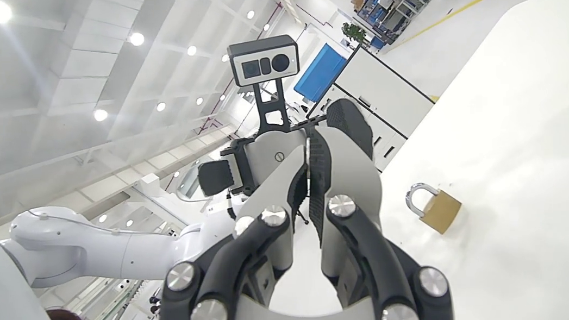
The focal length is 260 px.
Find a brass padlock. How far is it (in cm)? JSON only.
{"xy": [436, 208], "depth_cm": 29.9}
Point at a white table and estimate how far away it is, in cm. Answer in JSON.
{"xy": [541, 116], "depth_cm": 26.1}
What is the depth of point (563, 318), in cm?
14.7
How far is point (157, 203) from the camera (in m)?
4.672
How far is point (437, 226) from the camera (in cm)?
29.9
